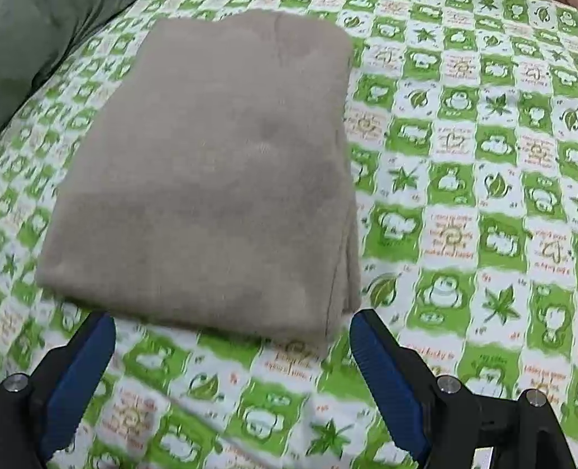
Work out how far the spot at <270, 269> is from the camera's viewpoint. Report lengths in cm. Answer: About 20.6 cm
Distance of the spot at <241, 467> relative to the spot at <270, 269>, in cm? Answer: About 12.8 cm
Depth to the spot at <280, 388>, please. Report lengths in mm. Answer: About 203 mm
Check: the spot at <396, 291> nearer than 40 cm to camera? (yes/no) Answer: Yes
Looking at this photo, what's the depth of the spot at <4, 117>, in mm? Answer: About 396 mm
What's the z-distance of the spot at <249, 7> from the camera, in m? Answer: About 0.384 m
